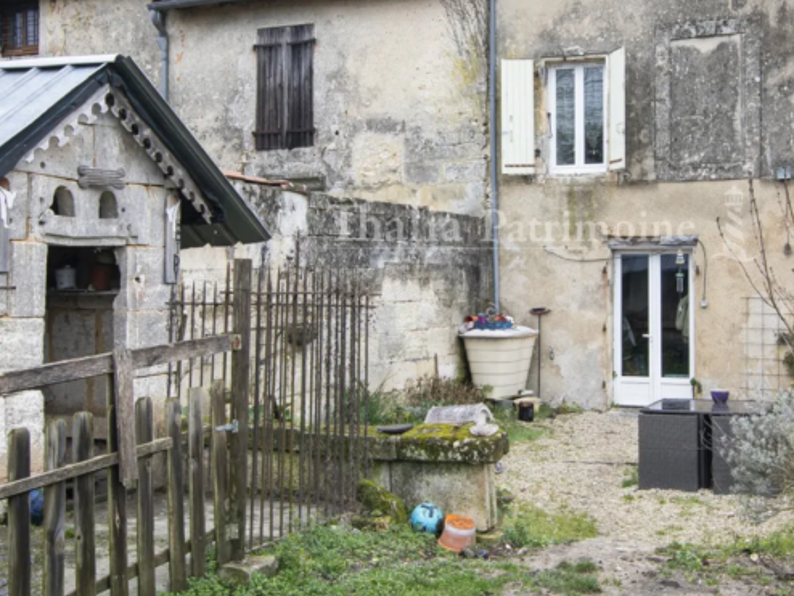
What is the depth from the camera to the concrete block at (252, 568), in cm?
557.8
